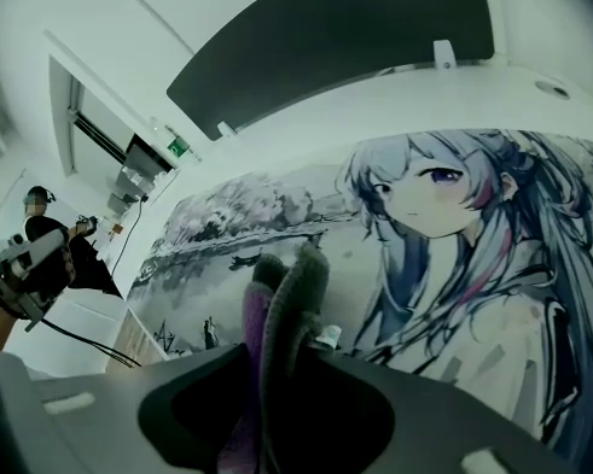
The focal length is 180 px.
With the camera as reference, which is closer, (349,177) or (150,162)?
(349,177)

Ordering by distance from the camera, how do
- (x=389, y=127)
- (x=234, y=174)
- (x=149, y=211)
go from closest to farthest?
(x=389, y=127)
(x=234, y=174)
(x=149, y=211)

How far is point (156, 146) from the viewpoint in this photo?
28.86 inches

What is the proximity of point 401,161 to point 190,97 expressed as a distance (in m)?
0.600

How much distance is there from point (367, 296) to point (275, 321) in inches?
2.61

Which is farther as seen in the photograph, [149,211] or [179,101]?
[149,211]

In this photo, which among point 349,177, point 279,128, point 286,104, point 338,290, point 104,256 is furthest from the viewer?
point 104,256

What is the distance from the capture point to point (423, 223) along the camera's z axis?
123mm

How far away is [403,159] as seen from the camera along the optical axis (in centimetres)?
16.5

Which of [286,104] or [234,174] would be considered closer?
[234,174]

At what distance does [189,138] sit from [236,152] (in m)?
0.505

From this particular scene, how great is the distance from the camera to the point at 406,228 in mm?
127

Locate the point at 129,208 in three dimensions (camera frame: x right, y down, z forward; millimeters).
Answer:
(-1686, -346, 1424)

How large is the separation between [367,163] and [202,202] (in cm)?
30.7

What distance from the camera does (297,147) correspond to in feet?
0.893

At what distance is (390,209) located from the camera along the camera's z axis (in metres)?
0.142

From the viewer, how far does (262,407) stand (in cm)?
6.9

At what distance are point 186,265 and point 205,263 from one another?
50 mm

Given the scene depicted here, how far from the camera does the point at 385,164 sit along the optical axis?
6.77 inches

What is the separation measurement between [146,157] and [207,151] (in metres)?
0.415

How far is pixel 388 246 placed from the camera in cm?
12.6

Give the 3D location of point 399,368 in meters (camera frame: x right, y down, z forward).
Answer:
(0.059, 0.070, 0.081)

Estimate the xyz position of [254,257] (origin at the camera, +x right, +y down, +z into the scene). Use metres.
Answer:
(-0.043, 0.020, 0.180)
